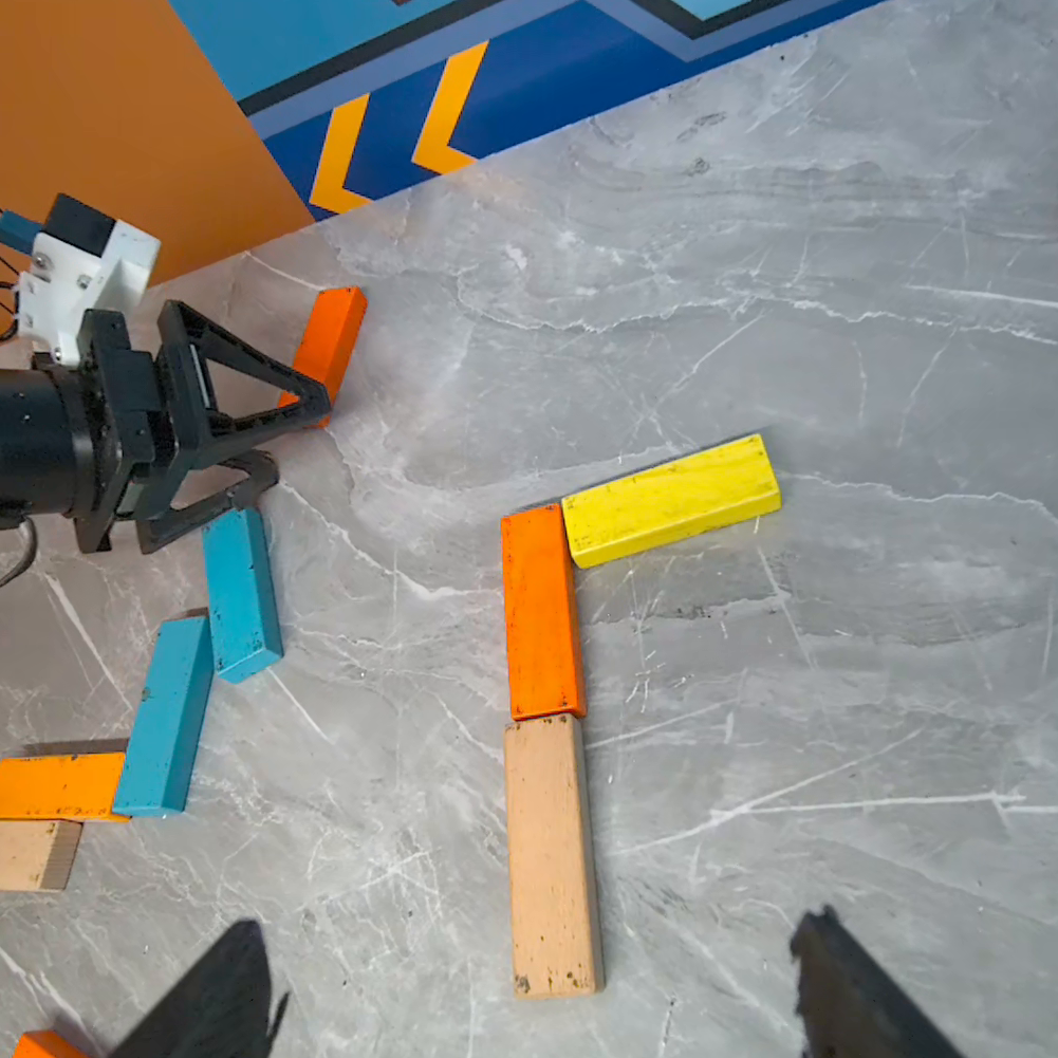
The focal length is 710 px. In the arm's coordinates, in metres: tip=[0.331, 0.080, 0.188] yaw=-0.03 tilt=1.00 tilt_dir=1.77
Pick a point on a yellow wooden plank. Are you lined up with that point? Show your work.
Yellow wooden plank: at (707, 492)
Spot straight below the gripper: (715, 970)
Error right in the picture ≈ 0.018 m
Error up in the picture ≈ 0.167 m
Picture right, in the arm's axes = (cos(yaw), sin(yaw)) = (cos(-0.03), sin(-0.03)) = (1.000, -0.030)
Picture up, in the arm's axes = (-sin(yaw), cos(yaw)) = (0.030, 1.000)
Move = error right × picture right + error up × picture up = 0.018 × (1.000, -0.030) + 0.167 × (0.030, 1.000) = (0.023, 0.166) m
Goal = tip + move = (0.331, 0.080) + (0.023, 0.166) = (0.354, 0.246) m
Distance to move = √(0.023² + 0.166²) = 0.168 m
Lined up (within 0.02 m)? 0.168 ≥ 0.02, so no
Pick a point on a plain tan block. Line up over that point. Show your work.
Plain tan block: at (552, 878)
Spot straight below the gripper: (715, 970)
Error right in the picture ≈ -0.053 m
Error up in the picture ≈ 0.027 m
Picture right, in the arm's axes = (cos(yaw), sin(yaw)) = (cos(-0.03), sin(-0.03)) = (1.000, -0.030)
Picture up, in the arm's axes = (-sin(yaw), cos(yaw)) = (0.030, 1.000)
Move = error right × picture right + error up × picture up = -0.053 × (1.000, -0.030) + 0.027 × (0.030, 1.000) = (-0.052, 0.029) m
Goal = tip + move = (0.331, 0.080) + (-0.052, 0.029) = (0.279, 0.109) m
Distance to move = √((-0.052)² + 0.029²) = 0.060 m
Lined up before moving (within 0.02 m)? 0.060 ≥ 0.02, so no
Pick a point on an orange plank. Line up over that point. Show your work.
Orange plank: at (58, 786)
Spot straight below the gripper: (715, 970)
Error right in the picture ≈ -0.312 m
Error up in the picture ≈ 0.074 m
Picture right, in the arm's axes = (cos(yaw), sin(yaw)) = (cos(-0.03), sin(-0.03)) = (1.000, -0.030)
Picture up, in the arm's axes = (-sin(yaw), cos(yaw)) = (0.030, 1.000)
Move = error right × picture right + error up × picture up = -0.312 × (1.000, -0.030) + 0.074 × (0.030, 1.000) = (-0.310, 0.083) m
Goal = tip + move = (0.331, 0.080) + (-0.310, 0.083) = (0.021, 0.163) m
Distance to move = √((-0.310)² + 0.083²) = 0.321 m
Lined up before moving (within 0.02 m)? 0.321 ≥ 0.02, so no
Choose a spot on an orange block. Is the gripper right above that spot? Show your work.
Orange block: at (545, 650)
Spot straight below the gripper: (715, 970)
Error right in the picture ≈ -0.054 m
Error up in the picture ≈ 0.108 m
Picture right, in the arm's axes = (cos(yaw), sin(yaw)) = (cos(-0.03), sin(-0.03)) = (1.000, -0.030)
Picture up, in the arm's axes = (-sin(yaw), cos(yaw)) = (0.030, 1.000)
Move = error right × picture right + error up × picture up = -0.054 × (1.000, -0.030) + 0.108 × (0.030, 1.000) = (-0.051, 0.110) m
Goal = tip + move = (0.331, 0.080) + (-0.051, 0.110) = (0.280, 0.190) m
Distance to move = √((-0.051)² + 0.110²) = 0.121 m
Lined up (within 0.02 m)? 0.121 ≥ 0.02, so no
